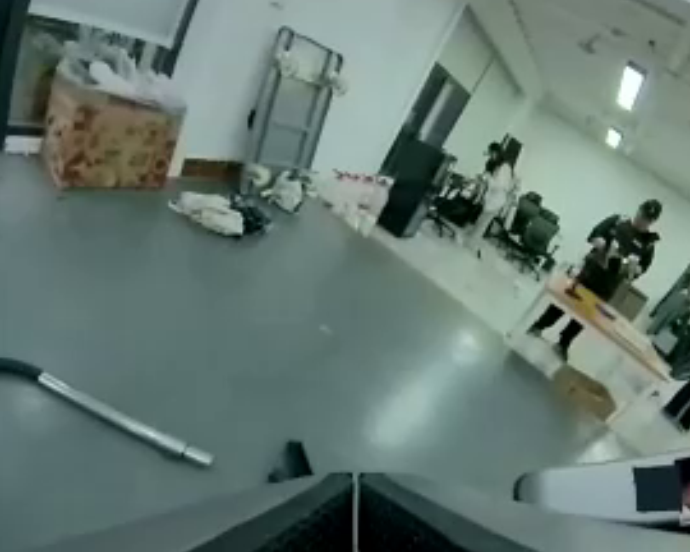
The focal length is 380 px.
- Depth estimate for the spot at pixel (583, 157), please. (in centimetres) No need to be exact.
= 567
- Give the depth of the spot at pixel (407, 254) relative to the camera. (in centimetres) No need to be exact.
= 384
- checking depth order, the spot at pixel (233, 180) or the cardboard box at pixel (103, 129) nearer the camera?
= cardboard box at pixel (103, 129)
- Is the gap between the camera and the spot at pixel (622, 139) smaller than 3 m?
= No.
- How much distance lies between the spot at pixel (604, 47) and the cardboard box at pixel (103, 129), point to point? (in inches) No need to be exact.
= 168
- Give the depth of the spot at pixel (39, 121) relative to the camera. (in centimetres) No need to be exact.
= 171
